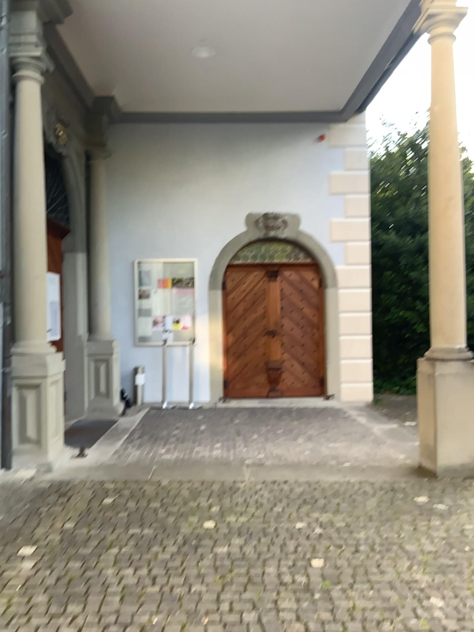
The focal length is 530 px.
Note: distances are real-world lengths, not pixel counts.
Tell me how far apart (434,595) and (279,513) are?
132 cm

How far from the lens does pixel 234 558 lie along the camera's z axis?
3066mm

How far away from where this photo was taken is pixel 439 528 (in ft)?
11.7

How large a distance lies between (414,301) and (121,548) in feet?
10.4

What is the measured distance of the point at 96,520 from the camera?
11.8ft

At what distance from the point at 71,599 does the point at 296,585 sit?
44.5 inches

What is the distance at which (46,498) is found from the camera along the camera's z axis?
4004mm

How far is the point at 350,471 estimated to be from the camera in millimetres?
4785

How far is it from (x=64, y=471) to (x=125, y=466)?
544 mm

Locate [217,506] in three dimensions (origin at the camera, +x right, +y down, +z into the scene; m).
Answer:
(-0.14, 1.47, 3.93)

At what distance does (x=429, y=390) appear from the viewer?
13.7 feet

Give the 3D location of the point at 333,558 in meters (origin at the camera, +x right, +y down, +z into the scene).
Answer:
(0.57, 1.45, 3.08)

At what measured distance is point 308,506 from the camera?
3961mm

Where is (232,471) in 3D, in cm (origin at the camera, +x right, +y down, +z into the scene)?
(-4, 147, 478)

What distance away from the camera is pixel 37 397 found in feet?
15.1

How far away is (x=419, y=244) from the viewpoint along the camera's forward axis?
4.68 metres
